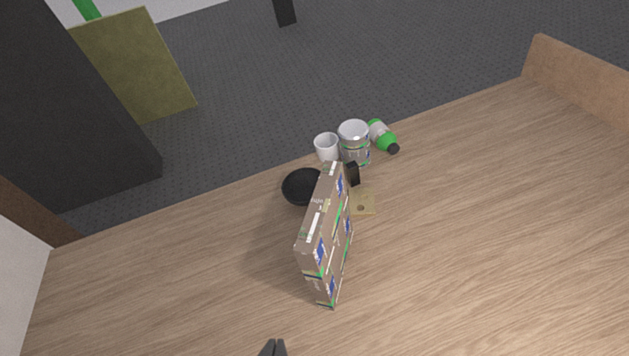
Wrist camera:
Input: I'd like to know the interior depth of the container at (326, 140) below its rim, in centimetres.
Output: Approx. 5.1 cm.
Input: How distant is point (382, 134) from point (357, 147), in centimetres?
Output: Approx. 9.9 cm.
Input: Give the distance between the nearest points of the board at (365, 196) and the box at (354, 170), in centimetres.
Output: Approx. 1.0 cm.
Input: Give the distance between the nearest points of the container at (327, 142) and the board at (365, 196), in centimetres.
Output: Approx. 10.9 cm.
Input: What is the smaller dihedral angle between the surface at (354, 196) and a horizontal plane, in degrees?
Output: Approx. 0°.
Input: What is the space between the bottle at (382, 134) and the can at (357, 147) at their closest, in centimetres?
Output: Approx. 2.3 cm.
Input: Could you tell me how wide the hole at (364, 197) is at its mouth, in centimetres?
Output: Approx. 1.6 cm.
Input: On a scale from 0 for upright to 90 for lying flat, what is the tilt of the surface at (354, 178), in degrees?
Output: Approx. 0°.
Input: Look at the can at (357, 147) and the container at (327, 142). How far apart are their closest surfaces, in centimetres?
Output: Approx. 0.9 cm.
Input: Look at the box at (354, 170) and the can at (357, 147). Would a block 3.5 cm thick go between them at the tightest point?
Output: Nope.
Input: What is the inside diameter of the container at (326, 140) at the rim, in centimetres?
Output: Approx. 5.6 cm.
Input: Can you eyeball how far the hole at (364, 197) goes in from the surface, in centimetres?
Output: Approx. 0.4 cm.
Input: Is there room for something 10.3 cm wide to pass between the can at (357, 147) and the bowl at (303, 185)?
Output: Nope.
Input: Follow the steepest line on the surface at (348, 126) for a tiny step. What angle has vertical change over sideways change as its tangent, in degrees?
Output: Approx. 0°.
